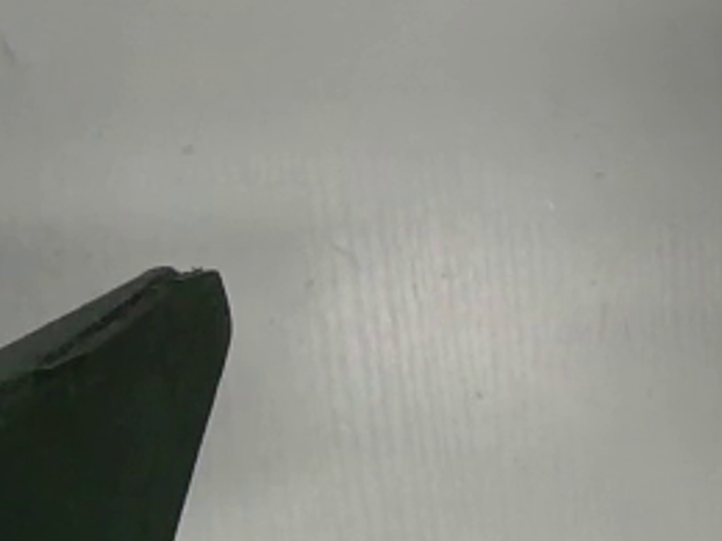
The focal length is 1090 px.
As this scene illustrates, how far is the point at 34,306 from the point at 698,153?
8.59 inches

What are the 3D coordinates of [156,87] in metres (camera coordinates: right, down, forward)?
(-0.059, -0.054, 0.326)

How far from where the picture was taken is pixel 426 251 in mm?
345

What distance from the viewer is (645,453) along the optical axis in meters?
0.364

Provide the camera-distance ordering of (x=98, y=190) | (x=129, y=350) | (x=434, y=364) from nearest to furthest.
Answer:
(x=129, y=350)
(x=98, y=190)
(x=434, y=364)

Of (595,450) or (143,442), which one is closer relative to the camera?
(143,442)

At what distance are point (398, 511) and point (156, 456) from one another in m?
0.218

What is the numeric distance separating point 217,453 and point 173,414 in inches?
7.69

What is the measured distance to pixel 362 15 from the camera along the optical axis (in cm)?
34.0

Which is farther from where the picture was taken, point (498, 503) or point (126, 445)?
point (498, 503)

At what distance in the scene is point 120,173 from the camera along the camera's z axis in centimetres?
32.4

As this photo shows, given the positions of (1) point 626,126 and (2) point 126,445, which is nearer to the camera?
(2) point 126,445

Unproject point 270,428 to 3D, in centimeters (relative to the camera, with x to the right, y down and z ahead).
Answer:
(-2.5, 4.6, 33.5)

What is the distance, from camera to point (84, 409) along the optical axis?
0.115 meters

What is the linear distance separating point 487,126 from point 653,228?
69 millimetres

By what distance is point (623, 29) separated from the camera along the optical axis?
14.24 inches

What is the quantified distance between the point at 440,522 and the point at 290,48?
15.4 cm

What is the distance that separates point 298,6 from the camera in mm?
335

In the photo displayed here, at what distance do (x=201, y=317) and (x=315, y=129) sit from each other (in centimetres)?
19.4

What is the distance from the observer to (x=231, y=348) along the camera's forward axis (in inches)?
13.07

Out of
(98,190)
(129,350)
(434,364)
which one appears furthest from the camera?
(434,364)

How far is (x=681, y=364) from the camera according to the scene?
36.8 cm

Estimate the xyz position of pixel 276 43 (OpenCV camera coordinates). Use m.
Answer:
(-0.025, -0.070, 0.334)
